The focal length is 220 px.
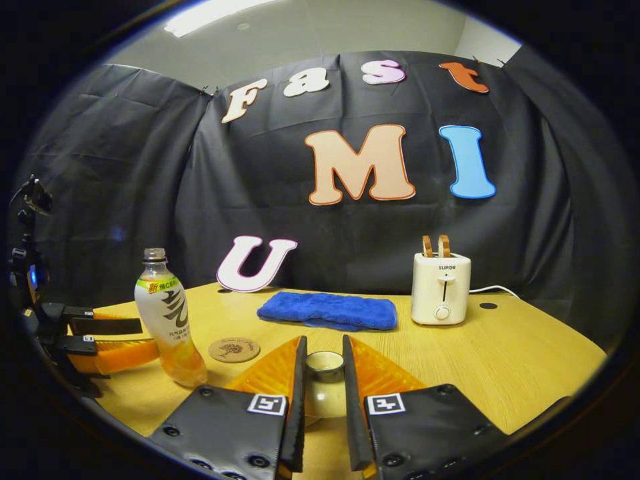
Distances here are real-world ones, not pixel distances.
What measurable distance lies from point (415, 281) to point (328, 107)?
85.5 centimetres

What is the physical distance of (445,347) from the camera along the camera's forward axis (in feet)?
0.989

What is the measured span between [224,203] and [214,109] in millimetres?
857

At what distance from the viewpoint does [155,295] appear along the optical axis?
0.529ft

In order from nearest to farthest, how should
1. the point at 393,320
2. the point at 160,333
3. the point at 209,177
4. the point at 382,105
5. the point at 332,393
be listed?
the point at 332,393
the point at 160,333
the point at 393,320
the point at 382,105
the point at 209,177

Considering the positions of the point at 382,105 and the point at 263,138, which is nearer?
the point at 382,105

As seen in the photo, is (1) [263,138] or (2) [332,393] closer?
(2) [332,393]

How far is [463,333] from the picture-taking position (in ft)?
1.100

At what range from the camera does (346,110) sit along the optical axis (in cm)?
74.4

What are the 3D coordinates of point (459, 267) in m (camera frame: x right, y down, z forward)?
(0.290, 0.064, 0.376)

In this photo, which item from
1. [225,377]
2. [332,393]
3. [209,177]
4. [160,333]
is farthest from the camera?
[209,177]

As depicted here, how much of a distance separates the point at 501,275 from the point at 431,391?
29.37 inches

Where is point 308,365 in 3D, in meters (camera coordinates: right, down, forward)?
(-0.008, 0.090, 0.114)

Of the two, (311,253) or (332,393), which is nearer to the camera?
(332,393)

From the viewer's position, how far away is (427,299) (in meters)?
0.406

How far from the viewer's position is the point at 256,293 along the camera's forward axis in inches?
29.50

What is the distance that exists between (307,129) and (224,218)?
607 millimetres

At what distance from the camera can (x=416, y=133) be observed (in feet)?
2.113

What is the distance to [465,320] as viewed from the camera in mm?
397

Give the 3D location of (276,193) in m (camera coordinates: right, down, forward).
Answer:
(-0.184, -0.224, 0.867)

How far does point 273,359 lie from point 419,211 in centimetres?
68.3

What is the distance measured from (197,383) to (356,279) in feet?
2.125

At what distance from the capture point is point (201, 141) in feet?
3.464
